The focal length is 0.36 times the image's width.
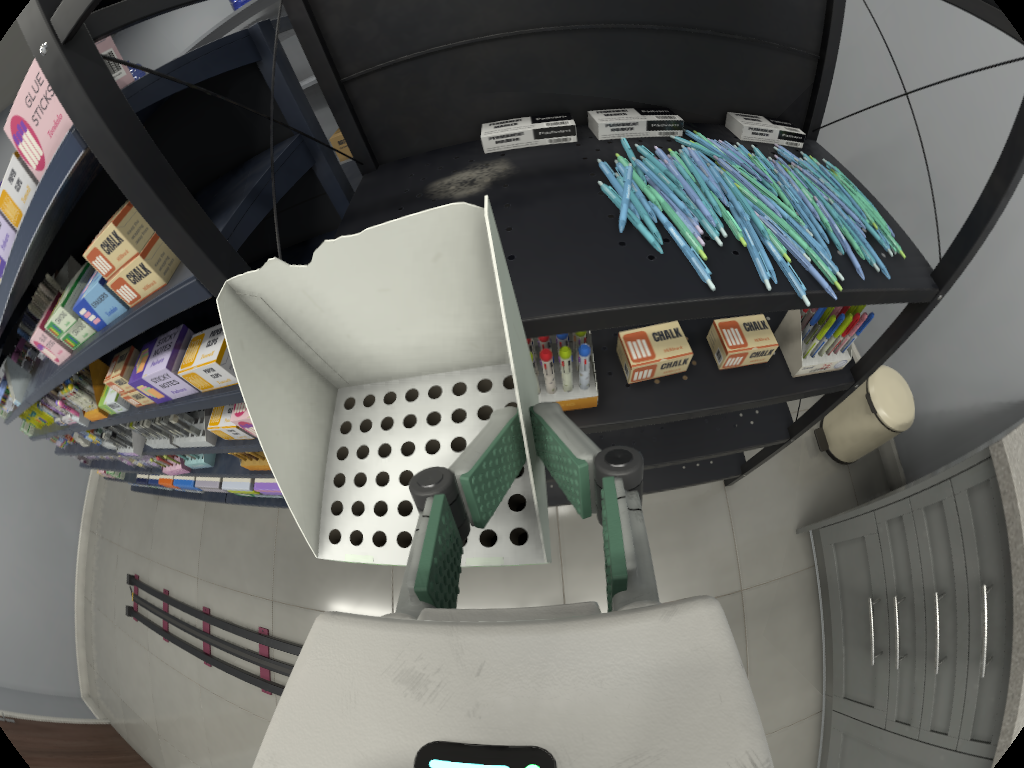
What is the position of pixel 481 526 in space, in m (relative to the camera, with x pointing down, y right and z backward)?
(0.051, -0.011, -0.126)

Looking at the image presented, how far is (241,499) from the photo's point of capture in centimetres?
127.6

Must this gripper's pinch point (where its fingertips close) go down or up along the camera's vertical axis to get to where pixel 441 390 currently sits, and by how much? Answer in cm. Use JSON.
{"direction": "up", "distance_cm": 2.0}

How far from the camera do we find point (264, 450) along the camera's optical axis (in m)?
0.149

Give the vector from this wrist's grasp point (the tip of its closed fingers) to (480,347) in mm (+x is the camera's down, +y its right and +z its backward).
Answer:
(-42, -24, -36)

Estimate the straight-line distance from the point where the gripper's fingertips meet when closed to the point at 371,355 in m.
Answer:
0.099

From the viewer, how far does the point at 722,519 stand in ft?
3.519

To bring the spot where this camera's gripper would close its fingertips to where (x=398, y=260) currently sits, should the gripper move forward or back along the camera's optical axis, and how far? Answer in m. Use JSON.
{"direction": "back", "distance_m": 0.020}

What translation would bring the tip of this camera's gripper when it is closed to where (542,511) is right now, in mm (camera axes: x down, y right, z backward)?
(34, 6, -3)

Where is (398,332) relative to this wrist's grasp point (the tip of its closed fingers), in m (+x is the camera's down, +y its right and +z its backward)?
(-0.049, -0.064, -0.020)

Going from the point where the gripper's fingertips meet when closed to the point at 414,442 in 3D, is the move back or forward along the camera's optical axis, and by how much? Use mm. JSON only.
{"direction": "forward", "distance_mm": 38}

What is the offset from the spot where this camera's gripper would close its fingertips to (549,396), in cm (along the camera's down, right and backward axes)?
(-0.6, 4.6, -37.0)

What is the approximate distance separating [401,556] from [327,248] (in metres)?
0.145

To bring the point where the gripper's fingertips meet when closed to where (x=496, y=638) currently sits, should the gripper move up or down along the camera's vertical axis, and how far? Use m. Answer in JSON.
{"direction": "down", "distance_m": 0.018}

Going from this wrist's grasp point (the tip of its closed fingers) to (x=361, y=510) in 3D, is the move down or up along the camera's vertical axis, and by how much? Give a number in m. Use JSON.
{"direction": "down", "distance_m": 0.049}

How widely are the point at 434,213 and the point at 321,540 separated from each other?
0.176 meters

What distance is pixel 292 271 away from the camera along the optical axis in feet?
0.437

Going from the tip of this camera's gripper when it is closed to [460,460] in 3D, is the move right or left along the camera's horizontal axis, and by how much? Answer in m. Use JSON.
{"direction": "left", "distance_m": 0.025}

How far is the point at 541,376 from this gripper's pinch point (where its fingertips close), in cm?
39.1

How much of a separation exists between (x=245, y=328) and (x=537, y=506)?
6.15 inches
